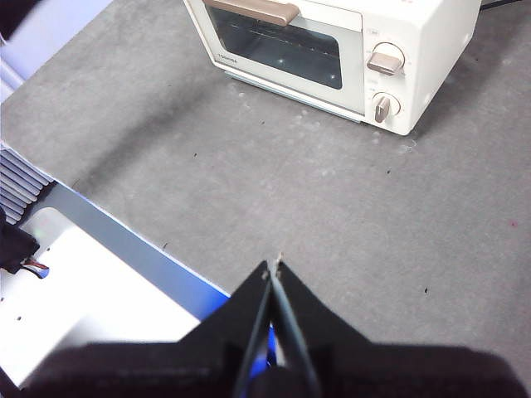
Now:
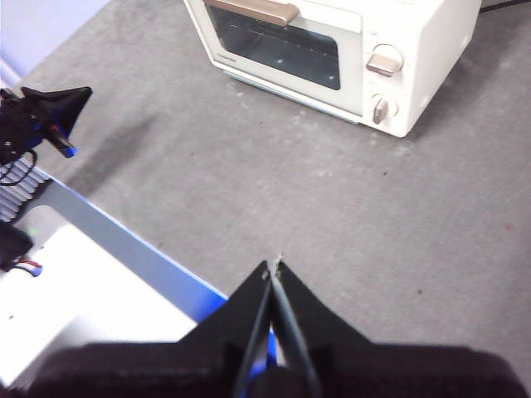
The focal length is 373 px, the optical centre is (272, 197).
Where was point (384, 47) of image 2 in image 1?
[385, 46]
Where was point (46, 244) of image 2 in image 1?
[53, 245]
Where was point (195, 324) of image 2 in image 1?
[197, 324]
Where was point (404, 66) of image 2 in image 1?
[405, 64]
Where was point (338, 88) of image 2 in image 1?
[339, 87]
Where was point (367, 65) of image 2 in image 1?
[369, 63]
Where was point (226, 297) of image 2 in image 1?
[229, 297]
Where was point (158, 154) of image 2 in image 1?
[161, 156]
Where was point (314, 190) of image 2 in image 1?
[318, 189]
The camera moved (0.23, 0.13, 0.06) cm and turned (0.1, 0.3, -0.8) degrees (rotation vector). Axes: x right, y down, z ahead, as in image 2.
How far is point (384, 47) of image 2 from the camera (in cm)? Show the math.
In image 1: (385, 46)
Lens distortion: small
With the camera's turn undone = (385, 46) rotated by (-0.1, -0.3, 0.8) degrees = (385, 49)
Shift in y = 49 - 47 = 2 px, too small to triangulate
Depth: about 39.8 cm
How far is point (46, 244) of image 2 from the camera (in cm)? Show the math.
In image 1: (53, 245)
Lens distortion: small
With the camera's turn undone = (53, 245) rotated by (-0.1, -0.3, 0.8) degrees = (50, 243)
Shift in x = 50 - 46 = 4 px, too small to triangulate
Depth: about 57.0 cm
